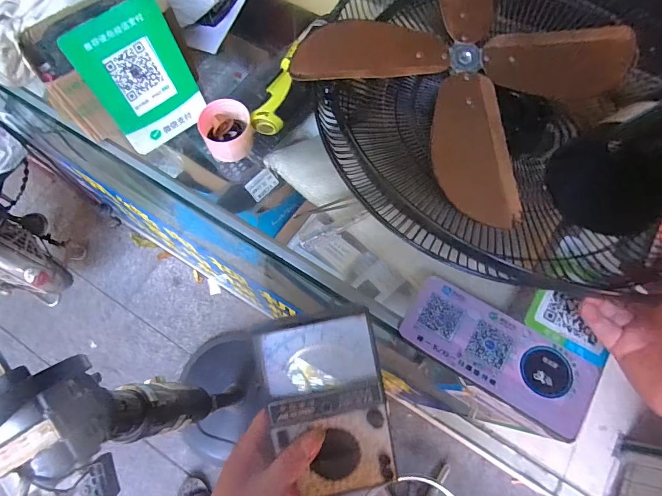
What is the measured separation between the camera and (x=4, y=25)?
453 mm

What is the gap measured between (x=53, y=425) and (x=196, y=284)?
116.8 centimetres

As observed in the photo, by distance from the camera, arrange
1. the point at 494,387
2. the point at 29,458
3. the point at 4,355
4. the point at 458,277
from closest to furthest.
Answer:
the point at 29,458
the point at 494,387
the point at 458,277
the point at 4,355

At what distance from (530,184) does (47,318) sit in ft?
5.225

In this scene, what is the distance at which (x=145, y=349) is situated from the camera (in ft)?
4.381

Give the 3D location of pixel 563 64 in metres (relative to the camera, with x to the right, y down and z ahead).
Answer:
(0.298, -0.239, 0.530)

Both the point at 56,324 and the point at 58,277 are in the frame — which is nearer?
the point at 58,277

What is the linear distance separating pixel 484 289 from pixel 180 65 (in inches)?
18.77

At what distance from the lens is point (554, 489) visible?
1.236m

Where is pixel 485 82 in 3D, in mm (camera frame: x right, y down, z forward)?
(190, -208, 500)

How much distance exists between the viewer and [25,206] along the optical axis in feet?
4.544

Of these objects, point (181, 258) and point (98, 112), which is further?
point (181, 258)

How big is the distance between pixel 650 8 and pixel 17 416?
161.5 cm

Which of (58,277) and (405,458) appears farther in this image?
(405,458)

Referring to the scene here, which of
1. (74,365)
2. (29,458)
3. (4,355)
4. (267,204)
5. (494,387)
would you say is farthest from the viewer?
(4,355)

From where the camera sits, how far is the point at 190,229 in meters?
1.394

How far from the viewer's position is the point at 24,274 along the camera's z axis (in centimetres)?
97.7

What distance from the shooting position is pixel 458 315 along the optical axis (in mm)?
447

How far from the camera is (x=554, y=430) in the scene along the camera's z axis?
0.418m

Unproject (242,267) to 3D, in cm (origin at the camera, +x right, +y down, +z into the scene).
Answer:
(-34.9, 7.6, 142.8)

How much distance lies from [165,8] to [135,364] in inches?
49.45

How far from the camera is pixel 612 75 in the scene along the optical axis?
21.46 inches

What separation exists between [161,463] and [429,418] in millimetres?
916
